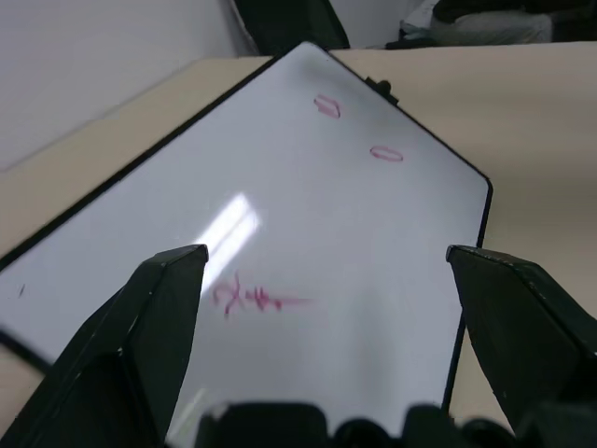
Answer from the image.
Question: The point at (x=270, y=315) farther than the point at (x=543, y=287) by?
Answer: 112 millimetres farther.

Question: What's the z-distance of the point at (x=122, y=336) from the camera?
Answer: Roughly 60 millimetres from the viewpoint.

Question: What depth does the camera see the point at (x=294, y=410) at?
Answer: The point at (x=294, y=410) sits about 56 millimetres away.

